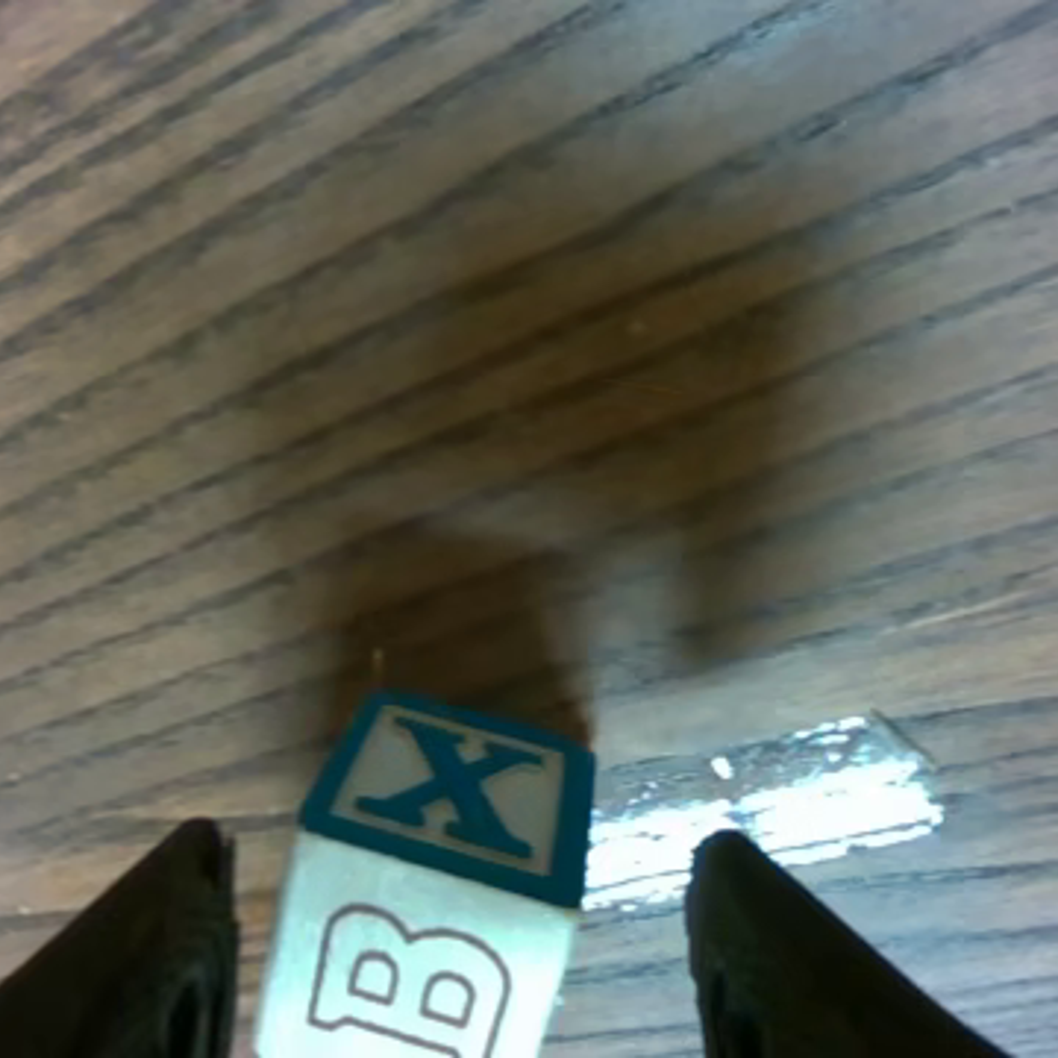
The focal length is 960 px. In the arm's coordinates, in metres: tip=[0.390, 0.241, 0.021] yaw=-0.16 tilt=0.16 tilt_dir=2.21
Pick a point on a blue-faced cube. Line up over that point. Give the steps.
Blue-faced cube: at (430, 897)
Spot straight below the gripper: (483, 875)
Offset right in the picture ~ -0.004 m
Offset up in the picture ~ 0.001 m
Picture right, in the arm's axes = (cos(yaw), sin(yaw)) = (cos(-0.16), sin(-0.16)) = (0.987, -0.159)
Picture up, in the arm's axes = (-sin(yaw), cos(yaw)) = (0.159, 0.987)
Move = offset right * picture right + offset up * picture up = -0.004 * (0.987, -0.159) + 0.001 * (0.159, 0.987) = (-0.004, 0.002) m
Target = tip + move = (0.390, 0.241) + (-0.004, 0.002) = (0.386, 0.243) m
Distance to move = sqrt((-0.004)**2 + 0.002**2) = 0.004 m
Lined up before moving (within 0.02 m)? 0.004 < 0.02, so yes
